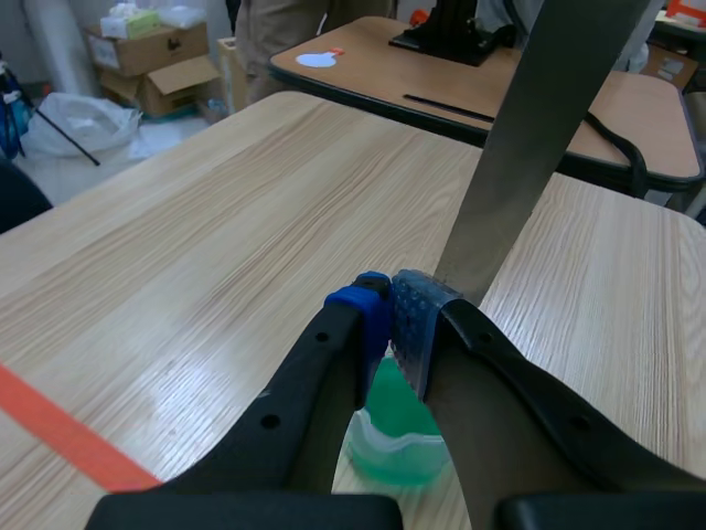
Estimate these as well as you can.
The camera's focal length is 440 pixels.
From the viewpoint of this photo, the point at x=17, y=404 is 27.4 centimeters away.
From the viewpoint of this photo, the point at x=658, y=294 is 40.2 centimeters away.
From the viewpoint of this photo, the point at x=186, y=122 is 209.9 centimeters away.
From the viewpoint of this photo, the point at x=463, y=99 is 67.9 centimeters away.
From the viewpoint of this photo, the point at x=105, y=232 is 39.8 centimeters away.
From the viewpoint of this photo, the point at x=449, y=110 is 63.6 centimeters away.
